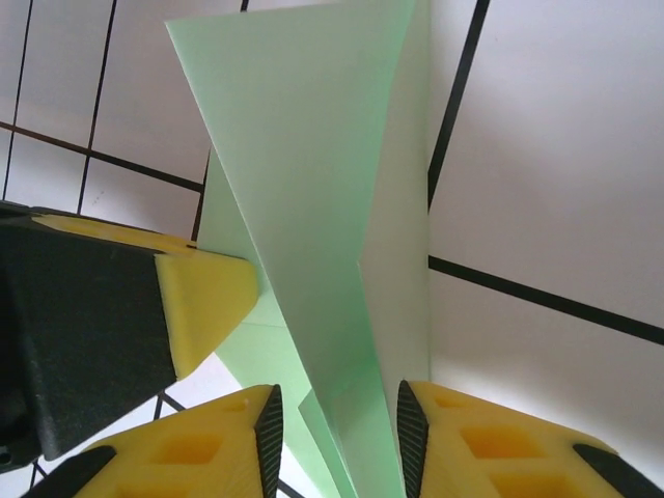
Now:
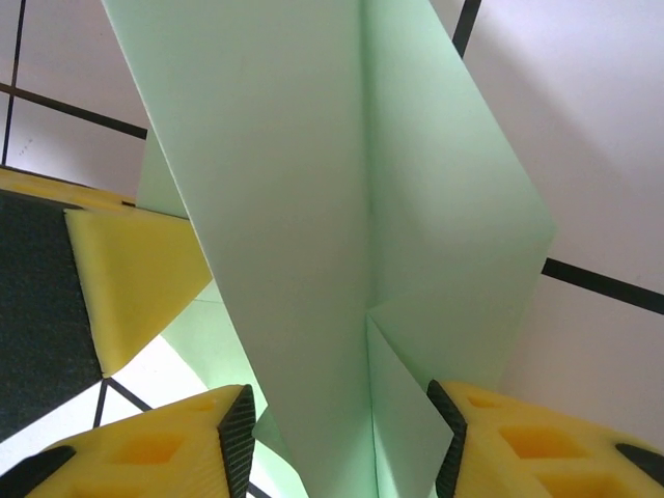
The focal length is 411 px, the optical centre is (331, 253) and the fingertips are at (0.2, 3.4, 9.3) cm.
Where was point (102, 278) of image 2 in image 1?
[178, 305]
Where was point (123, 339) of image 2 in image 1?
[192, 351]
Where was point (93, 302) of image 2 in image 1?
[172, 322]
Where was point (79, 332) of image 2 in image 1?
[161, 345]
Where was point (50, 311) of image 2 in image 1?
[142, 329]
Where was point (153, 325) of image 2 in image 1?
[212, 343]
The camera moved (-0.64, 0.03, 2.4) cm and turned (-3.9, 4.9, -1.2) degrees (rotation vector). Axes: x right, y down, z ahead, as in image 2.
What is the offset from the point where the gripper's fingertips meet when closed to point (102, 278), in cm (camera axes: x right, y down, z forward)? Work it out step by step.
Same point in image 1: (178, 305)
Lens distortion: too large to triangulate
Depth by eye ≈ 8.0 cm
Right of the camera = (x - centre x) × depth / focal length = (102 - 331) × 8.0 / 411 = -4.5 cm
Down from the camera = (y - centre y) × depth / focal length = (278 - 253) × 8.0 / 411 = 0.5 cm
Offset = (right, down, depth) - fingertips = (-4.5, 0.5, 8.0) - (0.2, 3.4, 9.3) = (-4.7, -2.9, -1.3) cm
Between the fingers? no
